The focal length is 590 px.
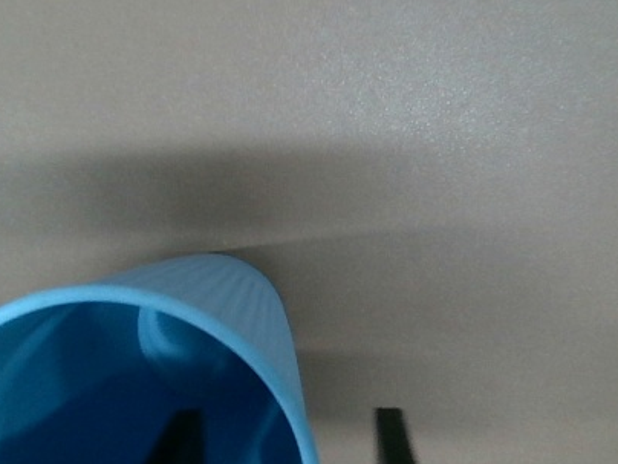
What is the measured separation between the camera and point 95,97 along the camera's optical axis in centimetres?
20.6

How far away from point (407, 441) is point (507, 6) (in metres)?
0.145

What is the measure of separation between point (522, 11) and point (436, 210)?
7.4cm

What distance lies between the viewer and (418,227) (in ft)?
0.690

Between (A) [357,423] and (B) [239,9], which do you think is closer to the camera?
(B) [239,9]

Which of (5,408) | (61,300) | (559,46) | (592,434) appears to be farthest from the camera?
(592,434)

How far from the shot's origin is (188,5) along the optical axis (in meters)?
0.200

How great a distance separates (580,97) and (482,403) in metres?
0.116

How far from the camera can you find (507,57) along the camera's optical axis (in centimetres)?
20.0

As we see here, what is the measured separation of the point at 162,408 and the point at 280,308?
0.186 ft

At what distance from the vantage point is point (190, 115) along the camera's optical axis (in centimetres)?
20.6

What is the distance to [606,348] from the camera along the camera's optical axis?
0.215 metres

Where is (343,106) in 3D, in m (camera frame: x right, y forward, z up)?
(0.012, 0.204, 0.043)

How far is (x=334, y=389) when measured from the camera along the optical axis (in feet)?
0.728

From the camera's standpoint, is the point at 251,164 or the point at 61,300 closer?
the point at 61,300

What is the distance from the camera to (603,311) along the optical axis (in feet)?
0.700

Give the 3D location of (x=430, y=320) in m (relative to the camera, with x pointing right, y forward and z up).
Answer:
(0.045, 0.216, -0.032)

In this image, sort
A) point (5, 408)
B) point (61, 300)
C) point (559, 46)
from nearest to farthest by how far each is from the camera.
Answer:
point (61, 300) < point (5, 408) < point (559, 46)

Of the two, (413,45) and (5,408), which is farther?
(413,45)

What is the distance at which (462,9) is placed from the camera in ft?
0.649

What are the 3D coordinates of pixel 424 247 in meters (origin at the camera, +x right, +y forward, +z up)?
(0.041, 0.211, -0.005)

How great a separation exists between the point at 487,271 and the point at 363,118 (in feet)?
0.232
